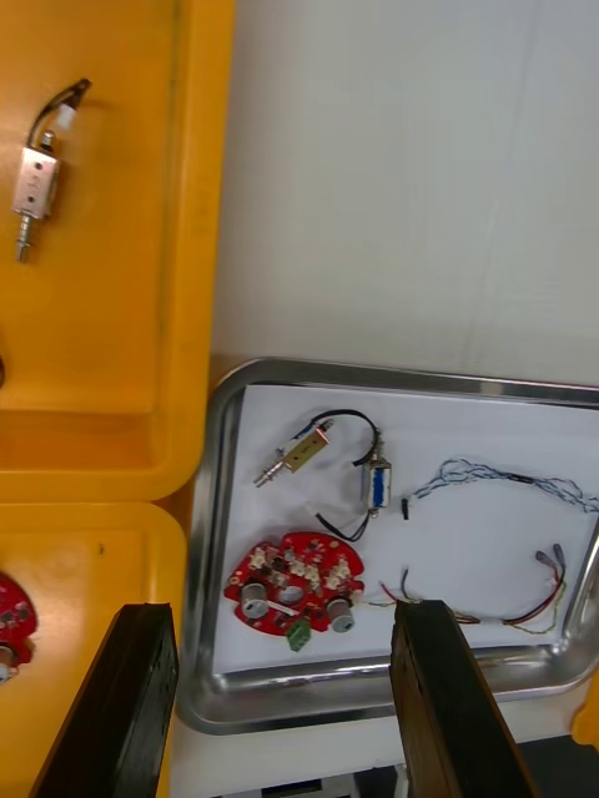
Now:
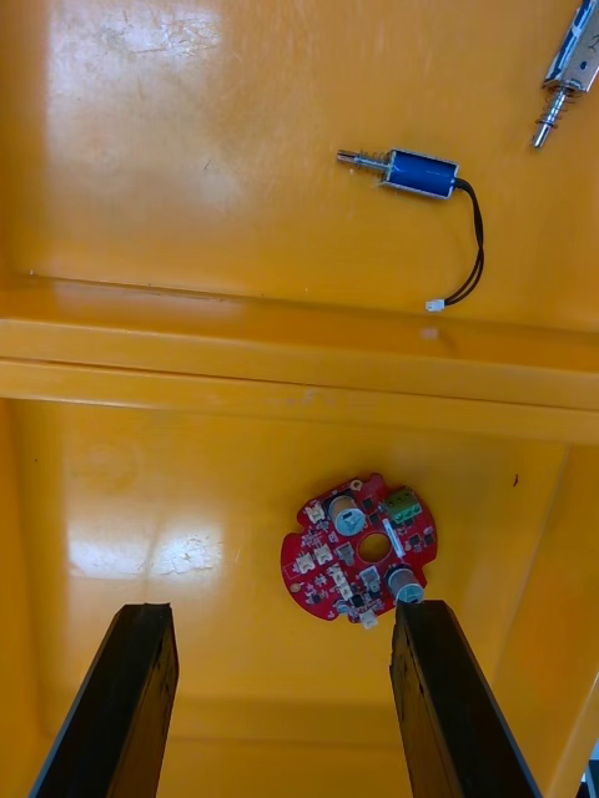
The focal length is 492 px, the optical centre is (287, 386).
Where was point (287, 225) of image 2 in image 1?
out of view
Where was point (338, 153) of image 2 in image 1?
out of view
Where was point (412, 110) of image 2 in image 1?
out of view
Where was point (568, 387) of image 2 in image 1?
[16, 483]
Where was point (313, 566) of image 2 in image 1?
out of view
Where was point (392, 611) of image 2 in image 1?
[9, 688]
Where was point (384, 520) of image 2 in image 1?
out of view
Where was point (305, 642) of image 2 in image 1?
out of view
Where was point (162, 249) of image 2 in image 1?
out of view
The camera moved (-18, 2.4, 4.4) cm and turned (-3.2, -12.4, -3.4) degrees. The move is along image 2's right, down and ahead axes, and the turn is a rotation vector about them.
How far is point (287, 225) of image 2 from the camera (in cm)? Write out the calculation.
Match in image 1: out of view, so can't triangulate
Depth ≈ 22.7 cm
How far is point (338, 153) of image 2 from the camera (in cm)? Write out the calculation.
Match in image 1: out of view, so can't triangulate
Depth ≈ 21.5 cm
